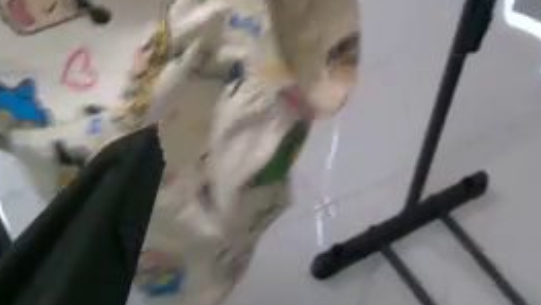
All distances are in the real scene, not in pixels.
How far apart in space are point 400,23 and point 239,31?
136.2cm

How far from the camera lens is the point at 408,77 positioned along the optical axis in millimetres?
1487

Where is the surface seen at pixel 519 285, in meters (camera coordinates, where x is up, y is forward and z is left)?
(-0.249, 1.182, -0.465)

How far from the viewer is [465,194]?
1279 mm

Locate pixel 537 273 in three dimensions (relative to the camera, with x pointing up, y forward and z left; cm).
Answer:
(-23.0, 120.0, -50.9)

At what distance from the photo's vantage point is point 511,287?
1181 millimetres

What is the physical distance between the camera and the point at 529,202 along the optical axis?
129.1 cm

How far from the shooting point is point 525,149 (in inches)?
53.92

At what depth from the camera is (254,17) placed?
0.955 feet

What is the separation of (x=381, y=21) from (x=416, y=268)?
2.162ft

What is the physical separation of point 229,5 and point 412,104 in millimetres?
1193

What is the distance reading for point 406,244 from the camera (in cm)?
123.7

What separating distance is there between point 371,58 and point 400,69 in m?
0.071

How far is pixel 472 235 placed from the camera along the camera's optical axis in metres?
1.245

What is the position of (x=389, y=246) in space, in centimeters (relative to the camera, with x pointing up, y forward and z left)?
(-17.8, 123.3, -22.8)

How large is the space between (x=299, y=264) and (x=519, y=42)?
2.644 ft

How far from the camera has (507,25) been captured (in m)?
1.588
